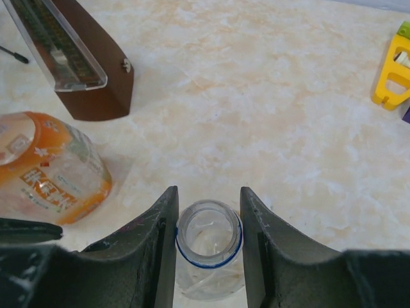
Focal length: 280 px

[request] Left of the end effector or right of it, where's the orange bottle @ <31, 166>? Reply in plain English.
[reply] Left for the orange bottle @ <31, 166>.
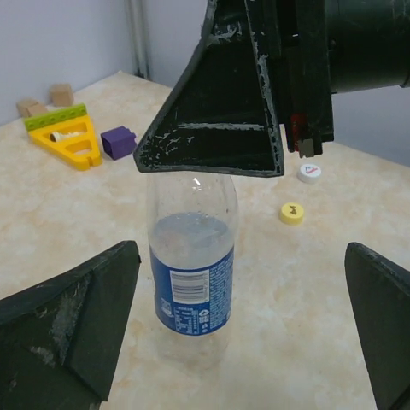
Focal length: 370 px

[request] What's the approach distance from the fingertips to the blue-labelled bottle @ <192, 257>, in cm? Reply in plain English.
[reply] It's 3.7 centimetres.
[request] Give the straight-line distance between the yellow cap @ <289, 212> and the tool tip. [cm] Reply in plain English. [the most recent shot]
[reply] About 32.6 centimetres.
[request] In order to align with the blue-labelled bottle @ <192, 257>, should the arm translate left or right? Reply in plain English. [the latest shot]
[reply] I'm going with left.
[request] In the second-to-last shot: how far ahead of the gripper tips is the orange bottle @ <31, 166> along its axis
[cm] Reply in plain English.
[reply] Approximately 8.1 centimetres.
